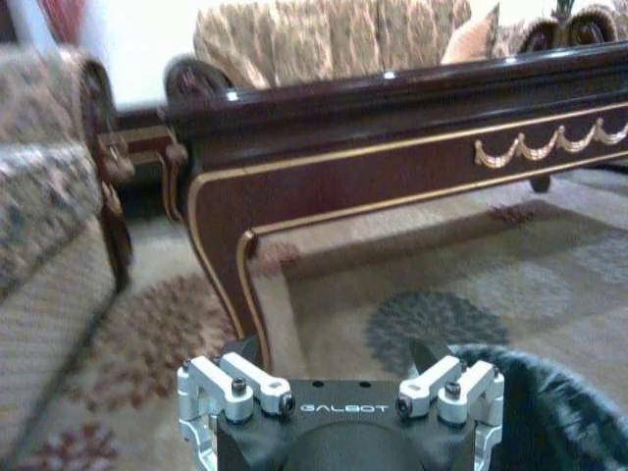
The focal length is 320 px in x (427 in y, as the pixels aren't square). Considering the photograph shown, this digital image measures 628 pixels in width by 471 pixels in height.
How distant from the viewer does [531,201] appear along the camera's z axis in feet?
5.02

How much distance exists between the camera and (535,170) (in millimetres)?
740

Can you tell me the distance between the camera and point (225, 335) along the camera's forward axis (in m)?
0.93

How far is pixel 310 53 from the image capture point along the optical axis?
201.5 centimetres

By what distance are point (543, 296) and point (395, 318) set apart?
435mm

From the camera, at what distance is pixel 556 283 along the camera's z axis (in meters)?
0.96

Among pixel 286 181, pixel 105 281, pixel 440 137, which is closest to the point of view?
pixel 286 181

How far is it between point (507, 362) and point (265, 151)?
0.45 meters

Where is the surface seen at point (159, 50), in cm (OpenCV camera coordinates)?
(-112.3, -97.0, 221.5)

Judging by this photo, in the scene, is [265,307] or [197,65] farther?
[197,65]

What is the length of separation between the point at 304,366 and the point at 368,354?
0.537 ft

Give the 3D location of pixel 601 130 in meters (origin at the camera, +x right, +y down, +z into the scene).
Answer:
(0.679, -0.187, 0.760)

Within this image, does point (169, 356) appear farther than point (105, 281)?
No

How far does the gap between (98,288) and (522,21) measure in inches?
93.45

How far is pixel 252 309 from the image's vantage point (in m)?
0.66

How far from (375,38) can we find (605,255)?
5.638 ft

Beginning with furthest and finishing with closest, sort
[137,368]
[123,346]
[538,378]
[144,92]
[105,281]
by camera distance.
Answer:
[144,92] → [105,281] → [123,346] → [137,368] → [538,378]

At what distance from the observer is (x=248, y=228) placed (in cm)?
61.7

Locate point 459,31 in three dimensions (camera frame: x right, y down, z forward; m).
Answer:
(0.977, -1.058, 2.196)

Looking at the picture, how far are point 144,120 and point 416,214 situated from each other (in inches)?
55.02

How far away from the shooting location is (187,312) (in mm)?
1047

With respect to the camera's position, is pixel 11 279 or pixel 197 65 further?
pixel 197 65

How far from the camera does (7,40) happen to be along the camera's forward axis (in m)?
1.96
